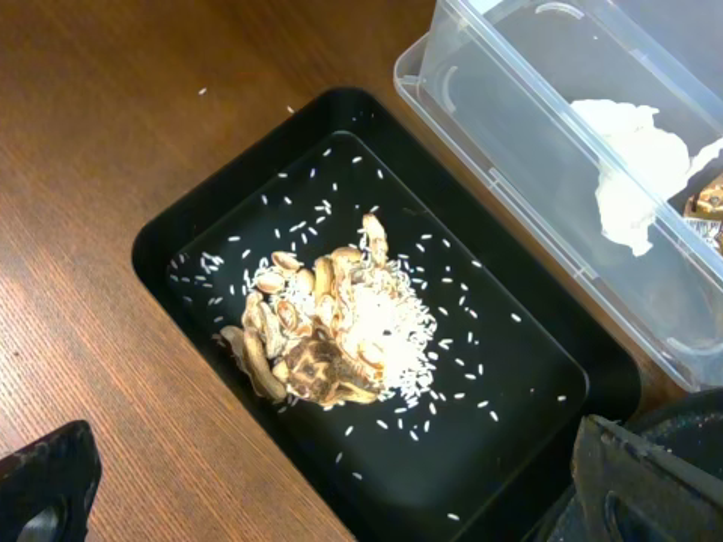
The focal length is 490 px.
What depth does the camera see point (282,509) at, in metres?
0.290 metres

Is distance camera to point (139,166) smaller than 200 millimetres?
No

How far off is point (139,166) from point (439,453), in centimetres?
27.9 centimetres

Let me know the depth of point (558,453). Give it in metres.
0.313 metres

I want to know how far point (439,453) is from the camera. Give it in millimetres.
307 millimetres

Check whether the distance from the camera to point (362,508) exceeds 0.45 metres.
No

